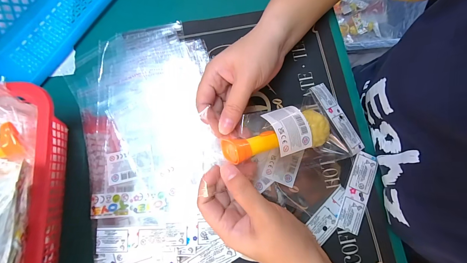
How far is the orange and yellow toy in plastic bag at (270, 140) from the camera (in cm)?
23.1
